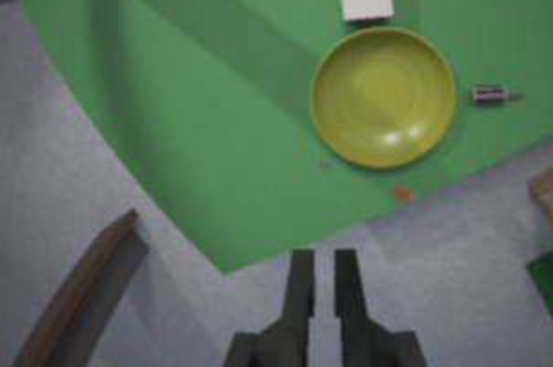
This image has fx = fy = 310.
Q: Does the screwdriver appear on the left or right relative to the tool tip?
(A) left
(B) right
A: (B) right
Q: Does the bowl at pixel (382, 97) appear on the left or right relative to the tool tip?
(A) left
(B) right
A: (B) right
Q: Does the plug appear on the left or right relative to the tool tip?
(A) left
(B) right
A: (B) right
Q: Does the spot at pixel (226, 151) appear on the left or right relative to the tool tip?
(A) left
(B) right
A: (A) left
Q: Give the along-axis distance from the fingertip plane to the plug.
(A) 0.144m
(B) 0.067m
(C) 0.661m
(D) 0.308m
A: (D) 0.308m
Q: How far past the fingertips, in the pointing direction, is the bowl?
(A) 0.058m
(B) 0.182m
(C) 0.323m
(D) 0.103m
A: (C) 0.323m
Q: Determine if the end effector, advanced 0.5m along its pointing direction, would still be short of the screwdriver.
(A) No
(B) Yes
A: (A) No
